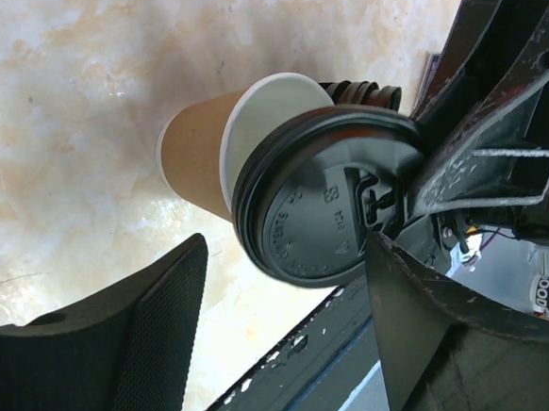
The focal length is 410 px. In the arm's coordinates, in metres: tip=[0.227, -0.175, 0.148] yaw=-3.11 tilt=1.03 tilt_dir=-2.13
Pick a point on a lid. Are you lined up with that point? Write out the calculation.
Lid: at (319, 194)
Spot straight below the gripper: (259, 236)
Gap right in the picture: about 0.019 m
Gap up in the picture: about 0.016 m
Picture right, in the arm's axes = (cos(yaw), sin(yaw)) = (cos(-3.11), sin(-3.11)) = (-1.000, -0.032)
Picture up, in the arm's axes = (-sin(yaw), cos(yaw)) = (0.032, -1.000)
Move = gap right * picture right + gap up * picture up = 0.019 * (-1.000, -0.032) + 0.016 * (0.032, -1.000) = (-0.018, -0.017) m
Target = tip + move = (0.227, -0.175) + (-0.018, -0.017) = (0.209, -0.192) m
Distance to move = sqrt((-0.018)^2 + (-0.017)^2) = 0.025 m
Lined up (within 0.02 m)? 0.025 >= 0.02, so no
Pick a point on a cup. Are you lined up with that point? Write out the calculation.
Cup: at (210, 137)
Spot straight below the gripper: (259, 236)
Gap right in the picture: about 0.008 m (measured in the arm's xy plane; from this camera angle, the point appears left of the landing spot)
Gap up in the picture: about 0.041 m
Picture right, in the arm's axes = (cos(yaw), sin(yaw)) = (cos(-3.11), sin(-3.11)) = (-1.000, -0.032)
Picture up, in the arm's axes = (-sin(yaw), cos(yaw)) = (0.032, -1.000)
Move = gap right * picture right + gap up * picture up = 0.008 * (-1.000, -0.032) + 0.041 * (0.032, -1.000) = (-0.007, -0.041) m
Target = tip + move = (0.227, -0.175) + (-0.007, -0.041) = (0.220, -0.216) m
Distance to move = sqrt((-0.007)^2 + (-0.041)^2) = 0.042 m
Lined up (within 0.02 m)? 0.042 >= 0.02, so no
